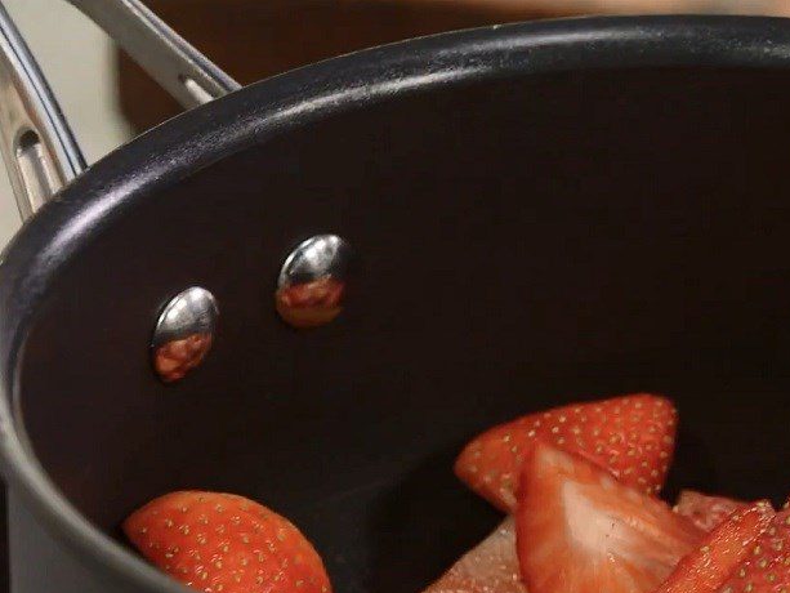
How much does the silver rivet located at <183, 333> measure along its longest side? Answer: I'd guess 14 millimetres.
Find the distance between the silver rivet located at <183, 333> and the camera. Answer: 391 millimetres, roughly.
